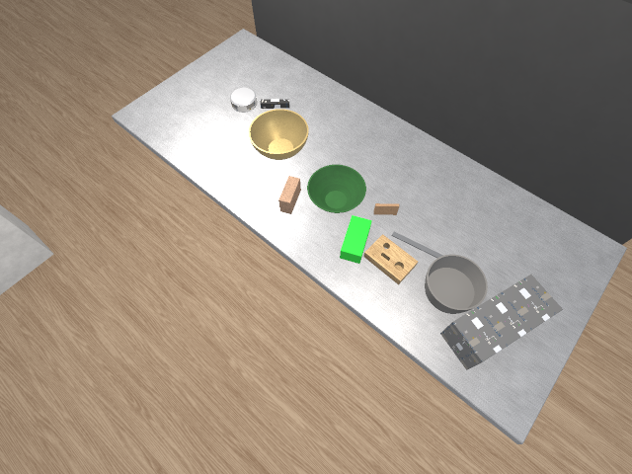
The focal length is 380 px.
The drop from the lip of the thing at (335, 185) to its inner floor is 5.7 centimeters.
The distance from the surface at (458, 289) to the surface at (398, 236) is 20.4 centimeters.
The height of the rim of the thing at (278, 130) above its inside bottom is 7.4 centimeters.
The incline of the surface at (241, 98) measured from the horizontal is 0°.
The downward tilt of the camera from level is 61°.
